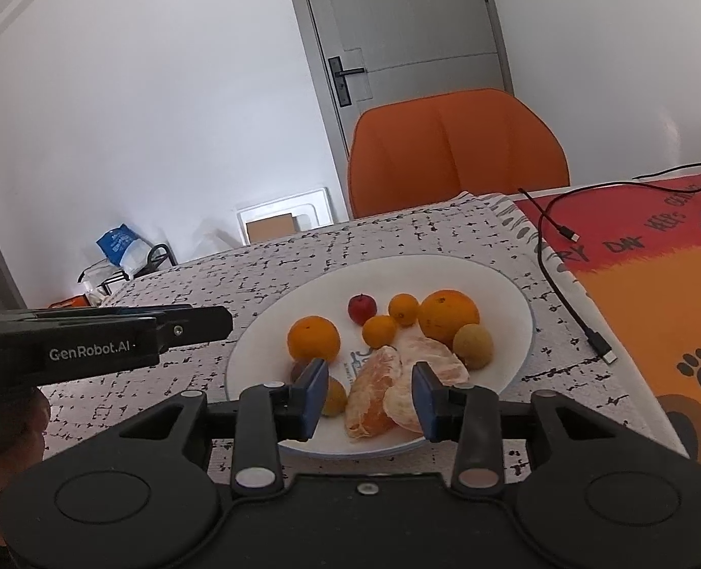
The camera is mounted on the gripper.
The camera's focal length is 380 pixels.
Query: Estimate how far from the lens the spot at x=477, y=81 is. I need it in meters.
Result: 1.483m
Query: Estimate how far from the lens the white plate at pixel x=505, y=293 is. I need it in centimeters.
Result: 24.8cm
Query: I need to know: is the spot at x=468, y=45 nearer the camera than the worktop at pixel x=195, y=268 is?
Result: No
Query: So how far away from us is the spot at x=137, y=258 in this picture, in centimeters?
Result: 178.3cm
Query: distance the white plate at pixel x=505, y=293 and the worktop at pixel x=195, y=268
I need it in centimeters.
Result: 49.0cm
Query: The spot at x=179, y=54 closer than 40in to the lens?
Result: No
